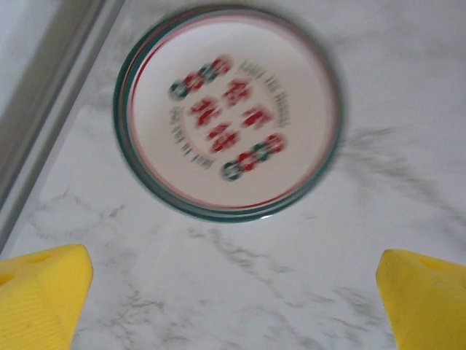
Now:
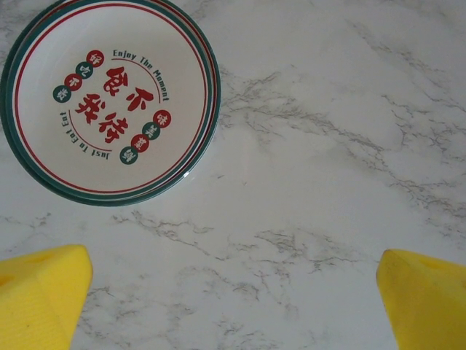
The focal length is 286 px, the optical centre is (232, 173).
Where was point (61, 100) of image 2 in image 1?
[177, 97]
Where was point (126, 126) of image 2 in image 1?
[235, 141]
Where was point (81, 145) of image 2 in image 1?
[184, 147]
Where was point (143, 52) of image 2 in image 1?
[274, 72]
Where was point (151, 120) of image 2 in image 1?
[264, 142]
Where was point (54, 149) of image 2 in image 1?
[157, 144]
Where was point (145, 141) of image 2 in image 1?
[251, 162]
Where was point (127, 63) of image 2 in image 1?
[254, 78]
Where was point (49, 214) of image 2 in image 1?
[123, 206]
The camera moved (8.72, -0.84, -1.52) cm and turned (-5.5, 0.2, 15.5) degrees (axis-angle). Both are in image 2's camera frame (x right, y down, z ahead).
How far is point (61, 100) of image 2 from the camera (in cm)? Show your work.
In image 1: (177, 97)
Lens distortion: small
Corrected for the turn = (177, 97) rotated by (5.5, -0.2, -15.5) degrees = (152, 85)
Shift in x = 152 - 61 = 91 px
Pixels from centre = 152 - 232 = -80 px
Depth = (focal length * move right - pixels from centre * move ahead) / shift = (286 * 8.72 - (-80) * (-1.52)) / 91 = (2493.92 - 121.6) / 91 = 2372.32 / 91 = 26.1 cm
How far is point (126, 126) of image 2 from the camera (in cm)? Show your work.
In image 1: (235, 141)
Lens distortion: small
Corrected for the turn = (235, 141) rotated by (5.5, -0.2, -15.5) degrees = (222, 114)
Shift in x = 222 - 126 = 96 px
Pixels from centre = 222 - 232 = -10 px
Depth = (focal length * move right - pixels from centre * move ahead) / shift = (286 * 8.72 - (-10) * (-1.52)) / 96 = (2493.92 - 15.2) / 96 = 2478.72 / 96 = 25.8 cm
